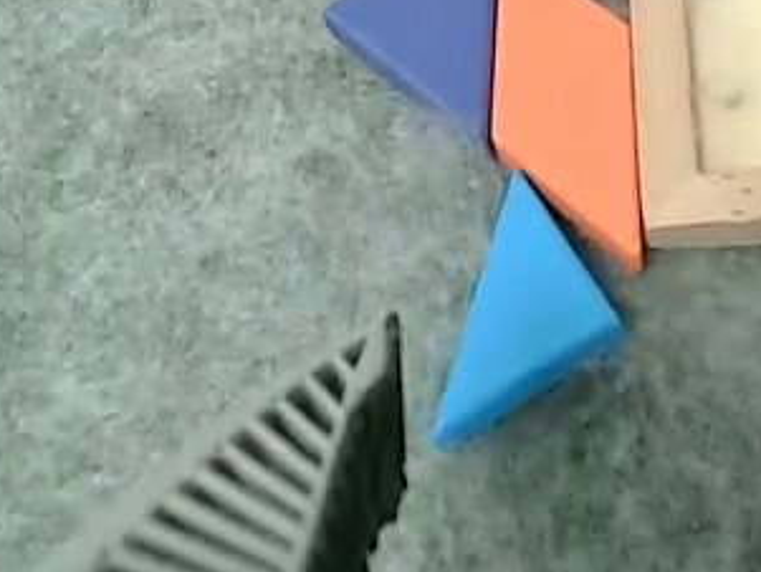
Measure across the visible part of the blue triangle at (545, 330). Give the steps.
True size ≈ 2.4 cm
Edge pixels: (468, 306), (610, 351)
Size in the image = sqrt((610 - 468)^2 + (351 - 306)^2) = 149 px
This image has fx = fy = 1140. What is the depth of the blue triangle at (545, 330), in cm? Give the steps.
Depth = focal length * true size / size in the image = 1140 * 2.4 / 149 = 18.4 cm
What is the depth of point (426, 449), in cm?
18.3
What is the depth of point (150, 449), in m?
0.190
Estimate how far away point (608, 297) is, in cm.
18.9
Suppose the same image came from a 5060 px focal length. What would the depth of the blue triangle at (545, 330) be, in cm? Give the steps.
Depth = focal length * true size / size in the image = 5060 * 2.4 / 149 = 81.5 cm
